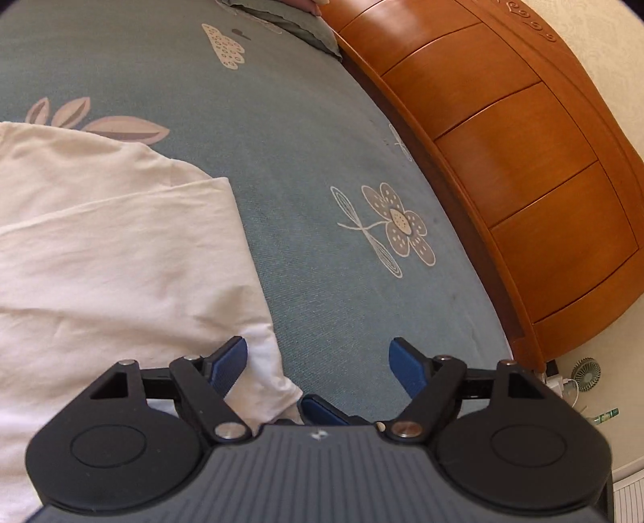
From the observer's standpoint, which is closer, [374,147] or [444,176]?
[374,147]

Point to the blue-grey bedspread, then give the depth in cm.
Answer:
(322, 161), 34.5 cm

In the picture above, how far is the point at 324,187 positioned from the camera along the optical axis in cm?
31.7

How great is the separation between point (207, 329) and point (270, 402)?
5.1 centimetres

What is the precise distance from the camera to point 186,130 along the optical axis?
0.672ft

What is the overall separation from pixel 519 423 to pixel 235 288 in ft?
0.502

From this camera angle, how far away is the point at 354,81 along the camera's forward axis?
2.390ft

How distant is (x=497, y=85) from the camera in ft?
1.850

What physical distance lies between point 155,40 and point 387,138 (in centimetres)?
53.1

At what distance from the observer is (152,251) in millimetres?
142

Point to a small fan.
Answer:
(588, 374)

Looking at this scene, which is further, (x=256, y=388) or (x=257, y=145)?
(x=257, y=145)

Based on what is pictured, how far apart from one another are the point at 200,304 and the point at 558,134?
0.834 meters

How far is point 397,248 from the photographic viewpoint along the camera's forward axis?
1.251 ft

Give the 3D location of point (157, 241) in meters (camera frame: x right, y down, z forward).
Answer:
(-0.088, -0.016, 0.147)

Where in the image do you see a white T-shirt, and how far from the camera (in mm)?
(121, 250), 130 mm

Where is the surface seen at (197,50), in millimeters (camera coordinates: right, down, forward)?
(-146, -266, 266)

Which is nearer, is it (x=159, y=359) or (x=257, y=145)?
(x=159, y=359)

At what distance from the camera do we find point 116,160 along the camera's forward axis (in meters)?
0.145

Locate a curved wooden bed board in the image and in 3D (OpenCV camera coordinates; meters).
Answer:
(543, 181), at (0.539, -0.215, 0.544)

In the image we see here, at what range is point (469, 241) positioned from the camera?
0.652m
